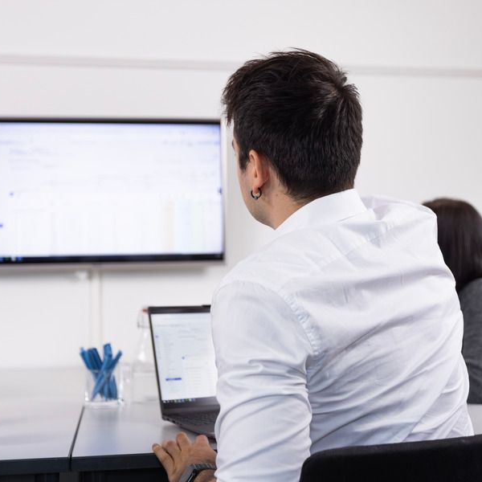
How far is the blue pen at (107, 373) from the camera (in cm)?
181.7
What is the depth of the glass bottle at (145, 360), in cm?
191.6
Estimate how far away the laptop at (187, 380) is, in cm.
174.8
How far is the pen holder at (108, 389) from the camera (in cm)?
182.8
